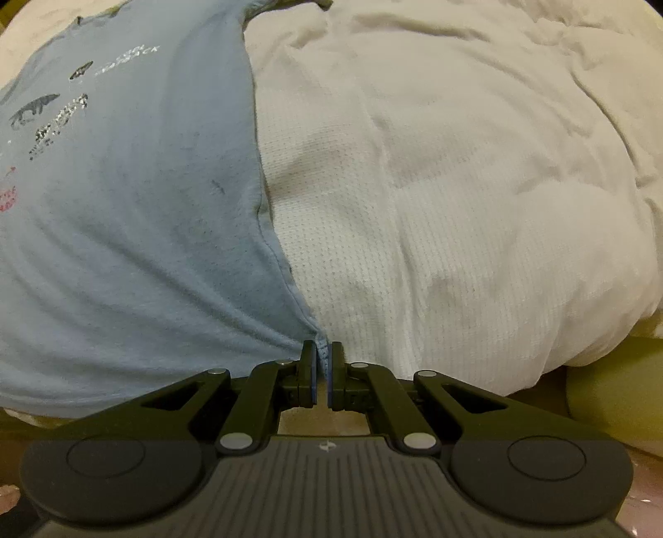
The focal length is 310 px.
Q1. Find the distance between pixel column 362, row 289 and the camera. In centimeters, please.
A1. 15.3cm

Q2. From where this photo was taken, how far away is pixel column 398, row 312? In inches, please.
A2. 6.1in

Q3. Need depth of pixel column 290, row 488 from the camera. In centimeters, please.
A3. 4.4cm

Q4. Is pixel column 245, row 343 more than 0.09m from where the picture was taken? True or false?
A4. True

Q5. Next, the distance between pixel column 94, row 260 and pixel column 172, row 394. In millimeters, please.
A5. 137mm

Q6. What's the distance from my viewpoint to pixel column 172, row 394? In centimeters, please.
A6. 7.4cm

